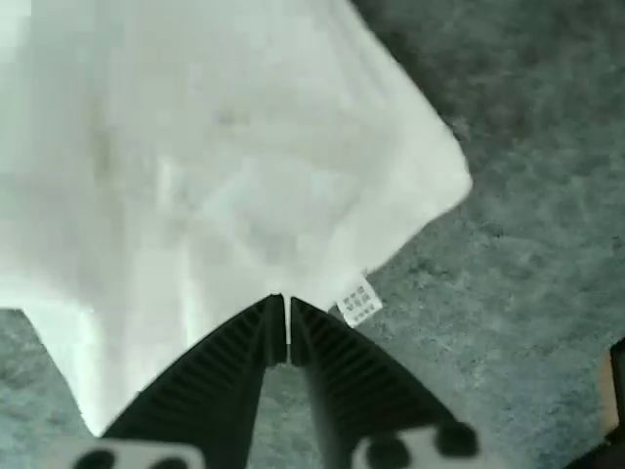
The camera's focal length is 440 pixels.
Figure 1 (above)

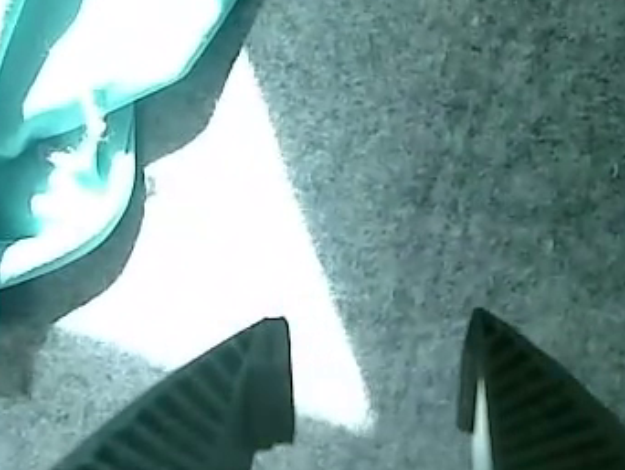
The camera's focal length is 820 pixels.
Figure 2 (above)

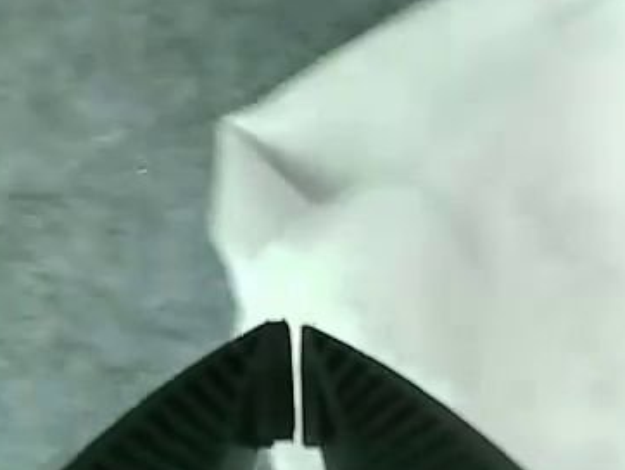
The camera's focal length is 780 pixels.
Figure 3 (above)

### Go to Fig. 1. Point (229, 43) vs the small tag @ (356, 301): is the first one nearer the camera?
Yes

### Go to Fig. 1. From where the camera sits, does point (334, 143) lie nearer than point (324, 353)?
No

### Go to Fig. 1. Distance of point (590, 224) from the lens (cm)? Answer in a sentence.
The camera's distance to point (590, 224) comes out to 16.5 centimeters.

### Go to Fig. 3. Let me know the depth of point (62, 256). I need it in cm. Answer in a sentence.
Along the camera's viewing axis, point (62, 256) is 20.1 centimeters out.

